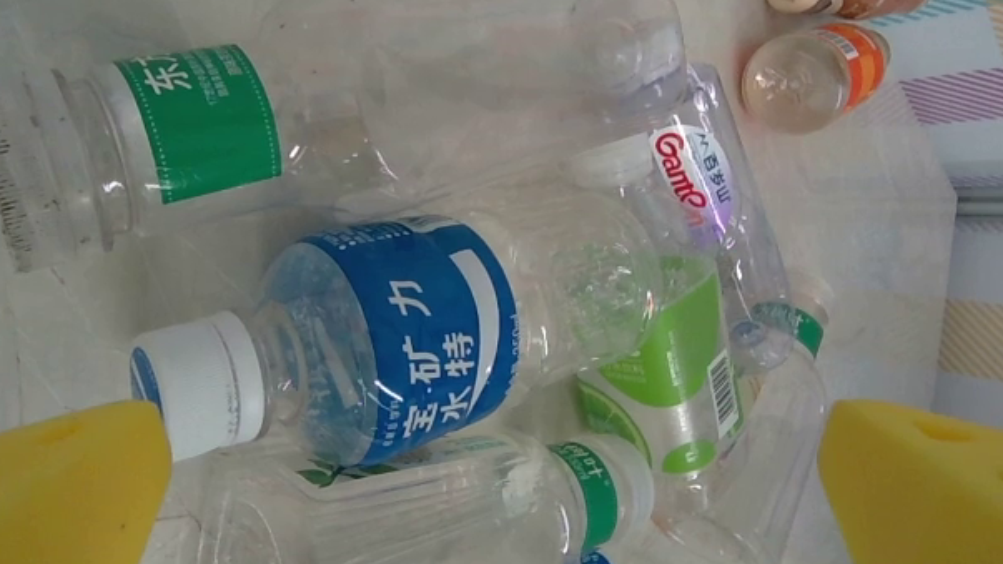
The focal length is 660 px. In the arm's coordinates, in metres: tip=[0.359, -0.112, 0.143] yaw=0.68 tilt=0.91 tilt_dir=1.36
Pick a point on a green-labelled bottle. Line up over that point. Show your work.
Green-labelled bottle: pixel (192, 120)
Where the gripper would land: (249, 359)
Error right in the picture ≈ -0.015 m
Error up in the picture ≈ 0.052 m
Picture right, in the arm's axes = (cos(yaw), sin(yaw)) = (cos(0.68), sin(0.68)) = (0.778, 0.629)
Picture up, in the arm's axes = (-sin(yaw), cos(yaw)) = (-0.629, 0.778)
Move = error right × picture right + error up × picture up = -0.015 × (0.778, 0.629) + 0.052 × (-0.629, 0.778) = (-0.044, 0.031) m
Target = tip + move = (0.359, -0.112) + (-0.044, 0.031) = (0.315, -0.081) m
Distance to move = √((-0.044)² + 0.031²) = 0.054 m
Already lined up (within 0.02 m)? 0.054 ≥ 0.02, so no
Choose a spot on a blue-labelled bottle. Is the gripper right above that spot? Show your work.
Blue-labelled bottle: pixel (390, 346)
Where the gripper would land: (249, 359)
Error right in the picture ≈ 0.025 m
Error up in the picture ≈ 0.002 m
Picture right, in the arm's axes = (cos(yaw), sin(yaw)) = (cos(0.68), sin(0.68)) = (0.778, 0.629)
Picture up, in the arm's axes = (-sin(yaw), cos(yaw)) = (-0.629, 0.778)
Move = error right × picture right + error up × picture up = 0.025 × (0.778, 0.629) + 0.002 × (-0.629, 0.778) = (0.018, 0.017) m
Target = tip + move = (0.359, -0.112) + (0.018, 0.017) = (0.377, -0.095) m
Distance to move = √(0.018² + 0.017²) = 0.025 m
Lined up (within 0.02 m)? 0.025 ≥ 0.02, so no
